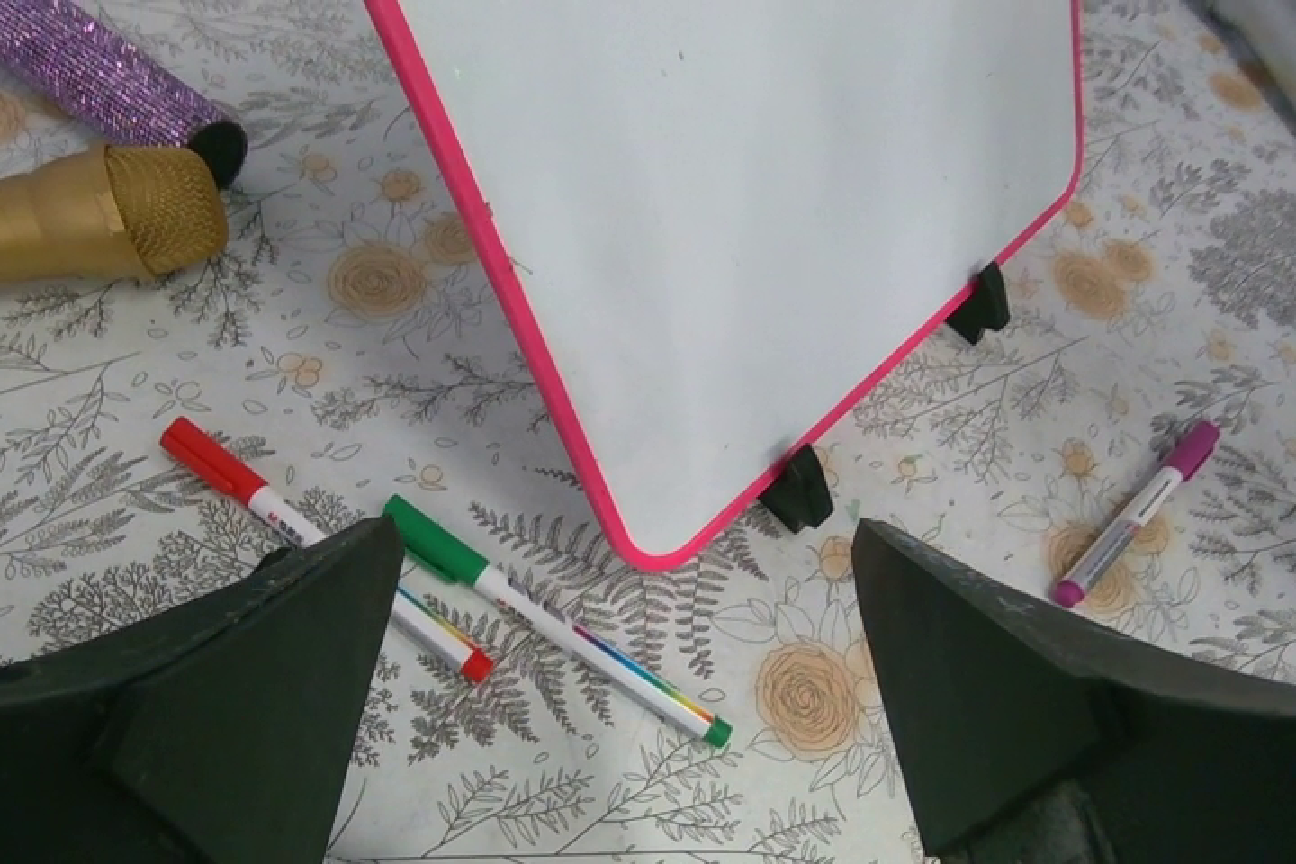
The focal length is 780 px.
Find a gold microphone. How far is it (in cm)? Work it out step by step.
Position in the image: (112, 215)
Opposite edges: (38, 168), (48, 277)
Size in pixels = √((48 − 38)² + (277 − 168)²) = 109 px
Actual size ≈ 3.7 cm
Depth = focal length × actual size / size in pixels = 780 × 3.7 / 109 = 26.5 cm
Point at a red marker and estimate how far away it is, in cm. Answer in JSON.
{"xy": [188, 441], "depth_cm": 26.3}
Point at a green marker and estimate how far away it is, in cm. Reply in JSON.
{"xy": [441, 553], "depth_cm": 26.5}
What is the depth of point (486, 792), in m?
0.242
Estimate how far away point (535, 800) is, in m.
0.244
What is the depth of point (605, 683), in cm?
26.6
